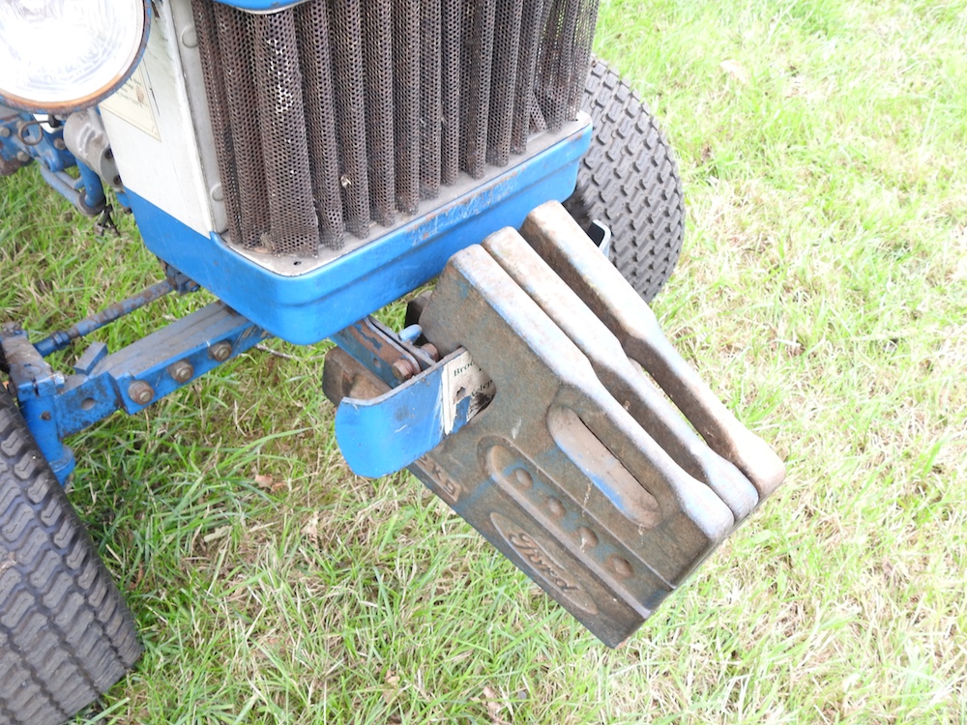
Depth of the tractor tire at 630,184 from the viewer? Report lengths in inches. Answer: About 66.4 in.
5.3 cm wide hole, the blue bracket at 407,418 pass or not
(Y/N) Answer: N
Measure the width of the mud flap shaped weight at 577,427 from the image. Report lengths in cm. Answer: I'd put it at 25.2 cm.
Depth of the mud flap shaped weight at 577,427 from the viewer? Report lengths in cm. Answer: 127.6 cm.
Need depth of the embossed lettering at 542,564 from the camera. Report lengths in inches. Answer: Around 53.5 in.
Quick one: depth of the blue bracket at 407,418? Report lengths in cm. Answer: 126.2 cm, roughly.
